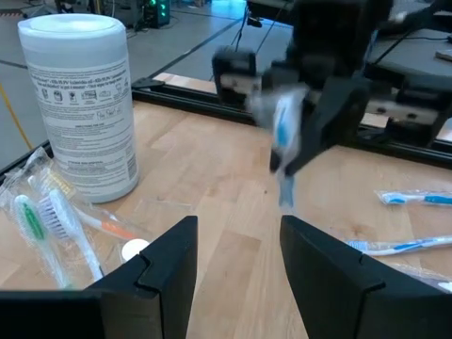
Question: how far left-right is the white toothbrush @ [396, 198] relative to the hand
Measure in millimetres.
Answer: right: 264

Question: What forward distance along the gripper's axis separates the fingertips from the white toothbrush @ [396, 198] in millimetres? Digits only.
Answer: 310

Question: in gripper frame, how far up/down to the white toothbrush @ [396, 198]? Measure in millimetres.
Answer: down: 132

